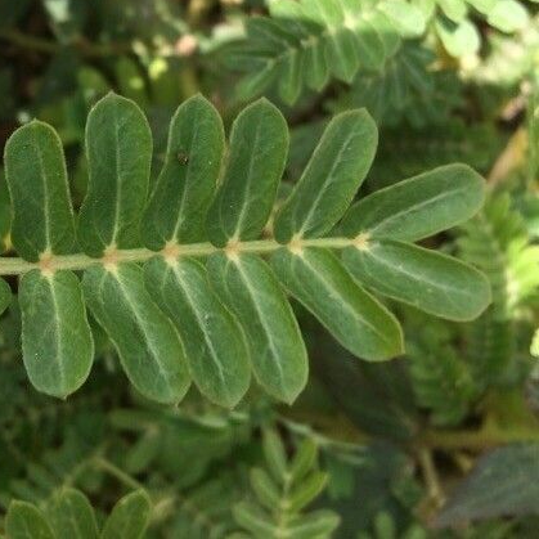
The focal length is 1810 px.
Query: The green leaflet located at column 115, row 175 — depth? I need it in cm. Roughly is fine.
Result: 15 centimetres or so.
